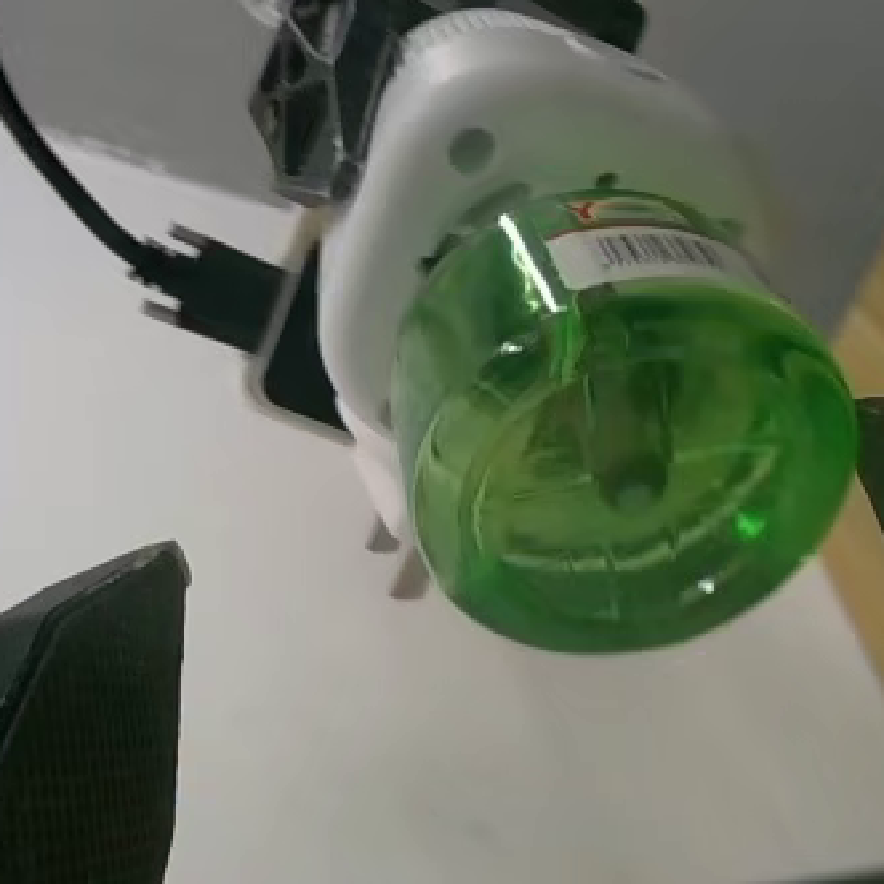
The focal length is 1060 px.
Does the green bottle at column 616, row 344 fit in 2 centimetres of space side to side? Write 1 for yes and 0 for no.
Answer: 0
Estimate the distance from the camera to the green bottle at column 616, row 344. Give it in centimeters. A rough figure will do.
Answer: Somewhere near 10 centimetres.
